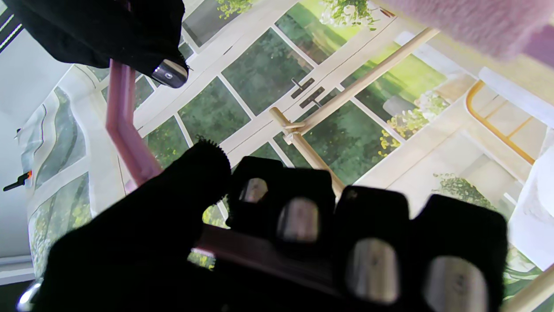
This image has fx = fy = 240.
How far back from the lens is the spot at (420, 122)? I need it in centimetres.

The z-distance from the camera to the spot at (420, 122) is 50.6 cm.

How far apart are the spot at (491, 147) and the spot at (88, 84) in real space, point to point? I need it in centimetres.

The spot at (491, 147) and the spot at (88, 84) are 120.7 cm apart.

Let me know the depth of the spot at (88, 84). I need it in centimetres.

The distance between the lens and the spot at (88, 84) is 88.2 cm.

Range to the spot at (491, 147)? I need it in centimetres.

Seen from the camera, the spot at (491, 147) lies at a depth of 45.6 cm.

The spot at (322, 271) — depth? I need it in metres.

The spot at (322, 271) appears at a camera distance of 0.062 m.

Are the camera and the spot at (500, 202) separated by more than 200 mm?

yes

